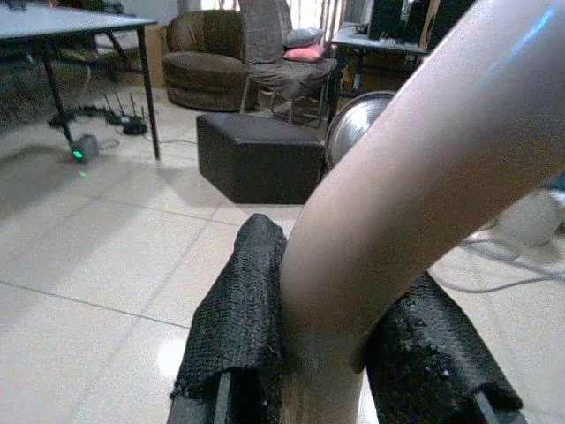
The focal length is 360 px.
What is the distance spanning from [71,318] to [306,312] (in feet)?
3.548

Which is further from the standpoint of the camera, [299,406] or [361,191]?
[299,406]

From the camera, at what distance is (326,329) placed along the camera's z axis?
6.5 centimetres

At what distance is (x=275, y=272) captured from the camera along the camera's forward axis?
72mm

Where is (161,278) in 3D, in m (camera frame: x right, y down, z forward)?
(-0.369, 0.211, 1.088)

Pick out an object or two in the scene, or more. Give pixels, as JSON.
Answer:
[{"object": "pale dustpan handle", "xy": [415, 177]}]

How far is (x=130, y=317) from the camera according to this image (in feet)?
3.163

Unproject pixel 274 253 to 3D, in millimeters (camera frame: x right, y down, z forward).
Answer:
(-2, 10, 76)

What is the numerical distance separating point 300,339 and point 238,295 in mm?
16

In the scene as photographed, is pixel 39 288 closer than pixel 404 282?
No

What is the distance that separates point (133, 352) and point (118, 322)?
0.345 feet

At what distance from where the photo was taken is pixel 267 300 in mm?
63

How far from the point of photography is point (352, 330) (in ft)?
0.212

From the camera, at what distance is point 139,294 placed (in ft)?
3.378

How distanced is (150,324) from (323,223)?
3.298 feet

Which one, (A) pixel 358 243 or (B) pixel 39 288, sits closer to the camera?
(A) pixel 358 243

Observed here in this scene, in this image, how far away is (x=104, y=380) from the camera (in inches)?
32.28

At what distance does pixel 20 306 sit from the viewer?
0.964 meters
